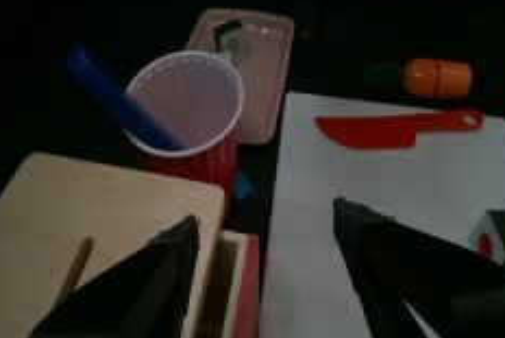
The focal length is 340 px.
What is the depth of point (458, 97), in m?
0.368
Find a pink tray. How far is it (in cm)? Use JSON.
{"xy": [264, 70], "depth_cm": 41.7}
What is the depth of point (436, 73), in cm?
36.0
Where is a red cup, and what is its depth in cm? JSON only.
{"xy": [199, 97], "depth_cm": 28.9}
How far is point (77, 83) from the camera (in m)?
0.416
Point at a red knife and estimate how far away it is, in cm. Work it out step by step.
Location: (395, 131)
Opposite edges: (325, 133), (482, 126)
Apparent size = √((482 − 325)² + (133 − 126)²) = 157 px
True size ≈ 16.7 cm
Depth = focal length × true size / apparent size = 340 × 16.7 / 157 = 36.2 cm
